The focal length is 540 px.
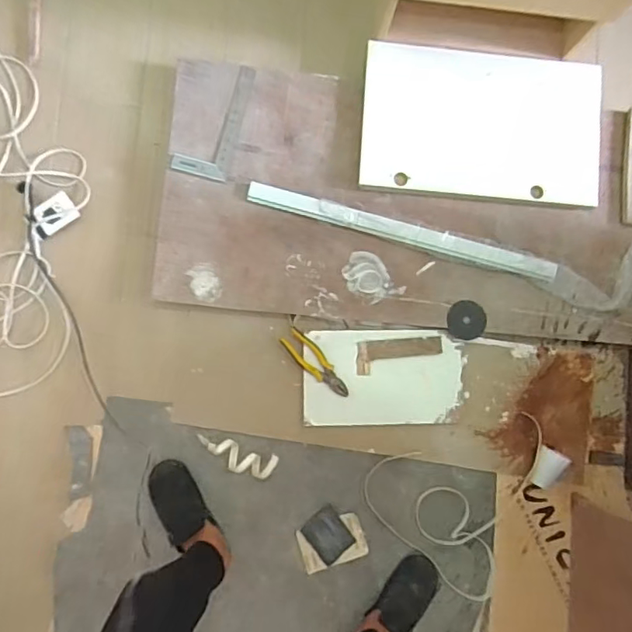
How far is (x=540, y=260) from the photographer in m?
1.36

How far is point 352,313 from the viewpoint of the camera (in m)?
1.33

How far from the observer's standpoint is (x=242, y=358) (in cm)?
132.6

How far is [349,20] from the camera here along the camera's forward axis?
131.9 centimetres

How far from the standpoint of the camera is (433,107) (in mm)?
1322

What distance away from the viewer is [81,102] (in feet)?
4.42

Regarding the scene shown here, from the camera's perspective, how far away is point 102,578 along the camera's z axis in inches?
48.99

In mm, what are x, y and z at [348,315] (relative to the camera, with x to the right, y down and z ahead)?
(80, -1, 1336)

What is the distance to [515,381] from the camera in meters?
1.39

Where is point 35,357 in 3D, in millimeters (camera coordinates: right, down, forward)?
(-688, 102, 1319)

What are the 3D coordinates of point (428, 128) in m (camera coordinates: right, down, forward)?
(0.278, -0.462, 1.324)

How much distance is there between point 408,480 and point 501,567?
335mm

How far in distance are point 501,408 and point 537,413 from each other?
9.8cm

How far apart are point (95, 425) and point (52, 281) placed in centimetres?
37.1

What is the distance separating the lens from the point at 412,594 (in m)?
1.31

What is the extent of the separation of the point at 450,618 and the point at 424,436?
446mm

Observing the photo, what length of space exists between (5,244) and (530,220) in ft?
4.32

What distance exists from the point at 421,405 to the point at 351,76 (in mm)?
837
